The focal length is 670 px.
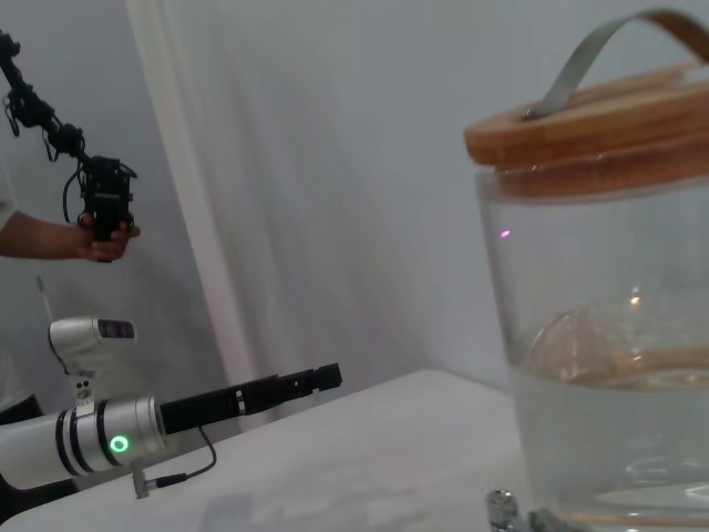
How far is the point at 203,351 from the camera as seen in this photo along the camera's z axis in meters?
1.793

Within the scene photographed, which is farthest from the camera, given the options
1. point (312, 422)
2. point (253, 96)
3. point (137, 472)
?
point (253, 96)

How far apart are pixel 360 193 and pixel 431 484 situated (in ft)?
1.694

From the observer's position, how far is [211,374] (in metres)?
1.805

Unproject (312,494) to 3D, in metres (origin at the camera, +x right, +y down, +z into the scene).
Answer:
(-0.052, 0.240, 0.712)

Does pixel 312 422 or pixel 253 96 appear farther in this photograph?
pixel 253 96

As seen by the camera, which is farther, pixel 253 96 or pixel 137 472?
pixel 253 96

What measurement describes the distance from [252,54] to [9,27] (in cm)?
69.8

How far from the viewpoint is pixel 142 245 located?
171.4cm

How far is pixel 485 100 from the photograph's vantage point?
78.5 cm

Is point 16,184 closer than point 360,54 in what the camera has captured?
No

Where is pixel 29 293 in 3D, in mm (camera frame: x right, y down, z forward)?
(-836, 64, 1701)

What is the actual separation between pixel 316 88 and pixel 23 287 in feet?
3.395

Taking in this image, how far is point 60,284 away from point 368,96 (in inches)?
43.29

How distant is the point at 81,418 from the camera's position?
50.6cm

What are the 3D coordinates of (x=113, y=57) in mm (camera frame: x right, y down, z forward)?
(-586, -496, 1596)

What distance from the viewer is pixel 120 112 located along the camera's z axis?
1625 millimetres

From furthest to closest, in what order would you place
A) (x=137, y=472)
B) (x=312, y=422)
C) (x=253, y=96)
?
1. (x=253, y=96)
2. (x=312, y=422)
3. (x=137, y=472)

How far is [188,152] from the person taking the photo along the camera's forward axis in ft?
4.746

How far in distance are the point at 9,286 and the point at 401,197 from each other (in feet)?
3.860

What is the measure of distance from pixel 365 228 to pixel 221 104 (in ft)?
1.765

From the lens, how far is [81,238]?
1.116 meters

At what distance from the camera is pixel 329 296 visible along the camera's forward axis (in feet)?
4.072
